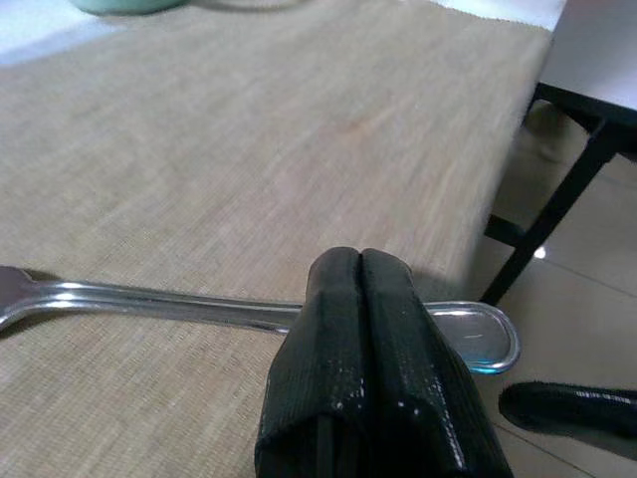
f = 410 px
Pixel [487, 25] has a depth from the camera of 0.267 m.
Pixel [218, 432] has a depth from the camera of 0.089 m.
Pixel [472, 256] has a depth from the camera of 0.134 m.
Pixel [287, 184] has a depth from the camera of 0.148 m.
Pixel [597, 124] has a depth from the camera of 0.425 m.
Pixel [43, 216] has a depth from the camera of 0.130 m.
